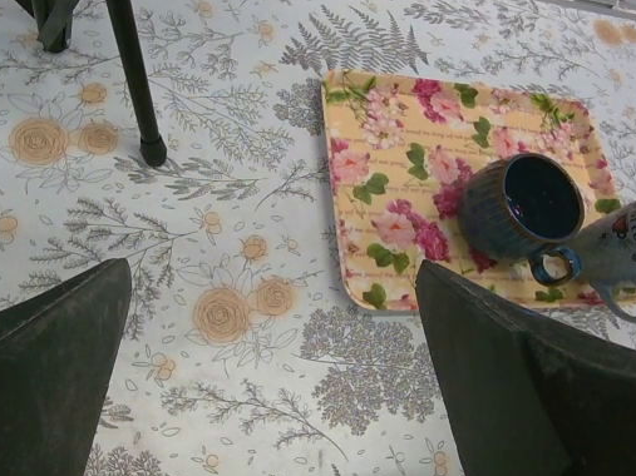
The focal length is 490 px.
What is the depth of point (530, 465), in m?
0.084
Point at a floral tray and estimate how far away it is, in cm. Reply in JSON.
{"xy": [409, 139], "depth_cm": 44.1}
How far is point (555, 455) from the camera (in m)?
0.076
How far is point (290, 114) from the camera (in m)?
0.422
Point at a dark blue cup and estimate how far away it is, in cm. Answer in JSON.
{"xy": [537, 191], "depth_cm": 40.8}
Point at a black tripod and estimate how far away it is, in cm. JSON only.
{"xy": [53, 15], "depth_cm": 31.6}
